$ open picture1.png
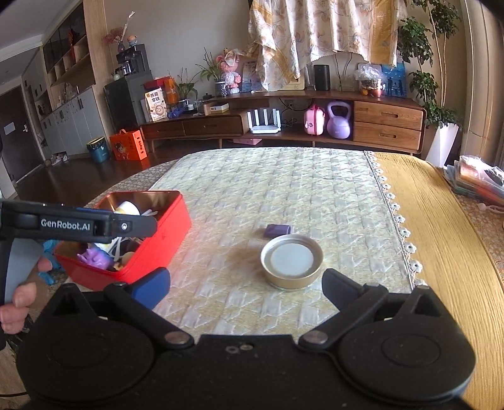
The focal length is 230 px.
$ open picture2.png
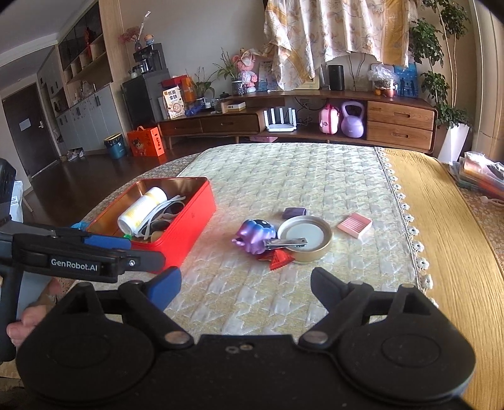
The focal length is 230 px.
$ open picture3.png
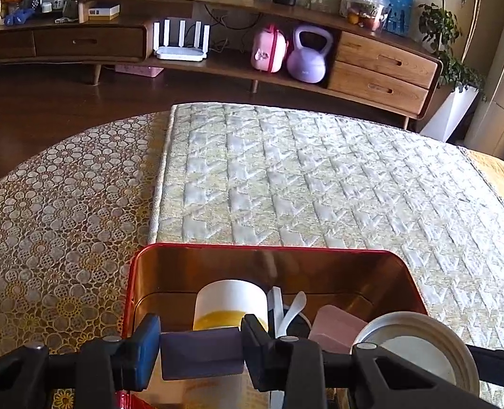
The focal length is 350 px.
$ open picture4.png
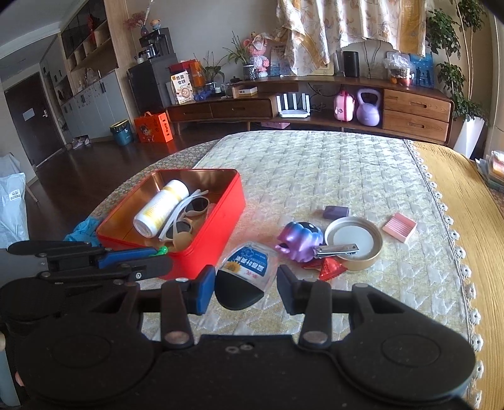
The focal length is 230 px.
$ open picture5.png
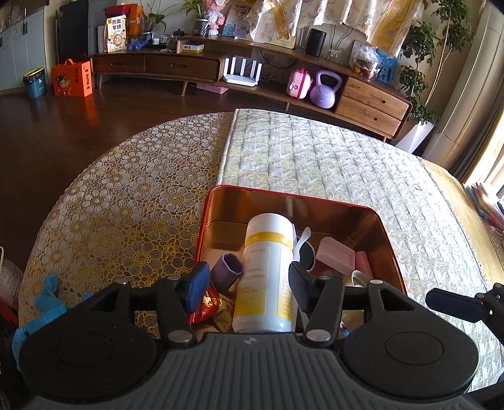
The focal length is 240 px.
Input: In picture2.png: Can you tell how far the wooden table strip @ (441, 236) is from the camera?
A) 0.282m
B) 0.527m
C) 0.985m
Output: A
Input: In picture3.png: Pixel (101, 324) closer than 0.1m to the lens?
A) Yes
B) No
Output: B
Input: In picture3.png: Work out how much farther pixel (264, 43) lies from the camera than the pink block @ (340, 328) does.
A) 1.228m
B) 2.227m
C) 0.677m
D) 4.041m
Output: A
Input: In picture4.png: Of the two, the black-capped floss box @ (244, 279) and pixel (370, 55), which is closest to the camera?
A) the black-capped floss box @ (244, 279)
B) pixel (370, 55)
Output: A
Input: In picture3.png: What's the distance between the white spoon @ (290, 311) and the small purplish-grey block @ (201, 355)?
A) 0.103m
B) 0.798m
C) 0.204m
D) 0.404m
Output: A
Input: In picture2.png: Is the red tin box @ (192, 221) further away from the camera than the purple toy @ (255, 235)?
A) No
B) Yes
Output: B
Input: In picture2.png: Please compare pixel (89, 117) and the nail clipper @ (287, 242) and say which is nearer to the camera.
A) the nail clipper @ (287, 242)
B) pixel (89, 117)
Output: A
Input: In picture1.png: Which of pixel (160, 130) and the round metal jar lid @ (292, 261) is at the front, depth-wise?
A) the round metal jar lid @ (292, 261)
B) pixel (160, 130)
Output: A
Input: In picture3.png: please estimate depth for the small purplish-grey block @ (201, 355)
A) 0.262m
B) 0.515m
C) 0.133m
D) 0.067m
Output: C
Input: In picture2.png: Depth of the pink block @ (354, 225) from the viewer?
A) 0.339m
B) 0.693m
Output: A
